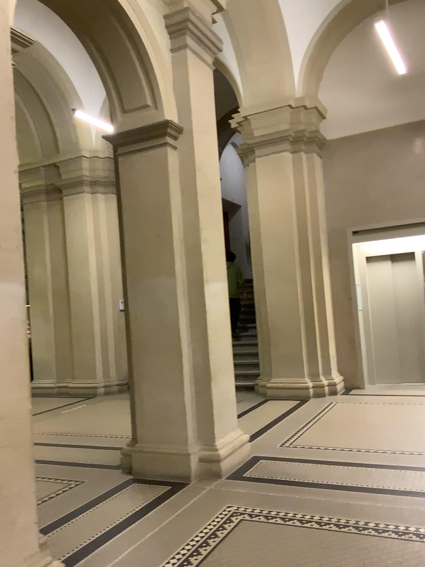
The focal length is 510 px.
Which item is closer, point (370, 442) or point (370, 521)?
point (370, 521)

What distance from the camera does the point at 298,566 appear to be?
2.86 metres

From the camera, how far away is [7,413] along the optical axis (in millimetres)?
2532

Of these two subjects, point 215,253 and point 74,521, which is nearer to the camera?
point 74,521

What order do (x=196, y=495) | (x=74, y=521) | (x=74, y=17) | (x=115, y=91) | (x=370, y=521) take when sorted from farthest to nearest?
1. (x=115, y=91)
2. (x=74, y=17)
3. (x=196, y=495)
4. (x=74, y=521)
5. (x=370, y=521)

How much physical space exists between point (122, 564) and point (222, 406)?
193cm

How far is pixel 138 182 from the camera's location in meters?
4.69

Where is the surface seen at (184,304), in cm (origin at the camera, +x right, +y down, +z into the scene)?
(-26, 19, 470)

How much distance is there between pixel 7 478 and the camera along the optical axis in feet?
8.27

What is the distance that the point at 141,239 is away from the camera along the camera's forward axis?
15.3ft

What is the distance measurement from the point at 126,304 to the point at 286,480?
2.06 m

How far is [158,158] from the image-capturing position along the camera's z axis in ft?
15.4

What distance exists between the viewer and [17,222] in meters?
2.66

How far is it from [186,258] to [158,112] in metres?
1.35

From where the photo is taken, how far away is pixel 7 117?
8.94 ft

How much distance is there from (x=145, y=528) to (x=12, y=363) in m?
1.68

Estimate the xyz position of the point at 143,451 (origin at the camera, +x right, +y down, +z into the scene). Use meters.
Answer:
(-0.63, 1.54, 4.64)

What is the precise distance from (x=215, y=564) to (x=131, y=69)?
156 inches

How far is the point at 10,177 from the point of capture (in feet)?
8.89

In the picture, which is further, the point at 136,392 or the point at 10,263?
the point at 136,392

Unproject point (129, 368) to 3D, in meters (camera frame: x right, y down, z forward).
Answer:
(-0.77, 0.78, 4.68)

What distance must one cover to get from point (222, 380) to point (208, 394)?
0.20 m

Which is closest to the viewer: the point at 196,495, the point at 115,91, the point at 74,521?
the point at 74,521
